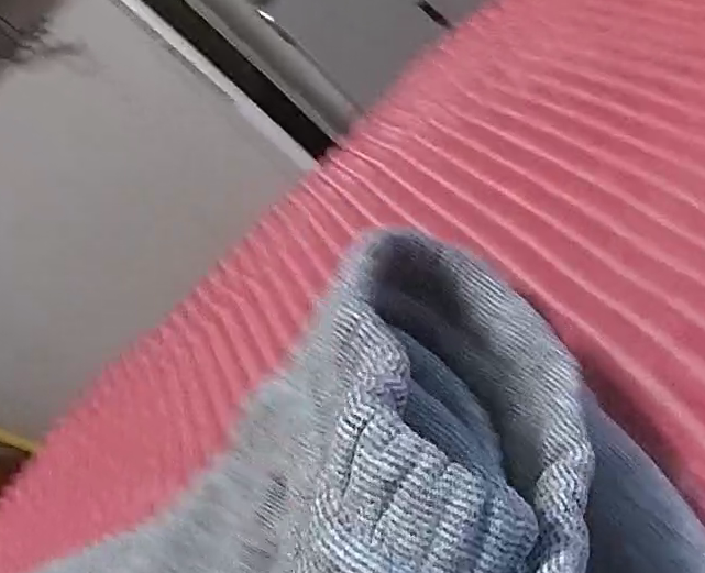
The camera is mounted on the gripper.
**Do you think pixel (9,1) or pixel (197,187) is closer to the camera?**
pixel (9,1)

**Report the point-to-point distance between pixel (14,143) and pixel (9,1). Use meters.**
0.33

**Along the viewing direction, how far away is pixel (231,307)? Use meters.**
0.49

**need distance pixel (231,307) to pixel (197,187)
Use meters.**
1.44

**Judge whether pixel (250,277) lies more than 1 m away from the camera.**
No.

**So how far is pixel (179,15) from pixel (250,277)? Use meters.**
1.09

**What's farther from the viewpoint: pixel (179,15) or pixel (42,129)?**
pixel (42,129)

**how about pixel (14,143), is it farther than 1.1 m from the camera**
Yes.

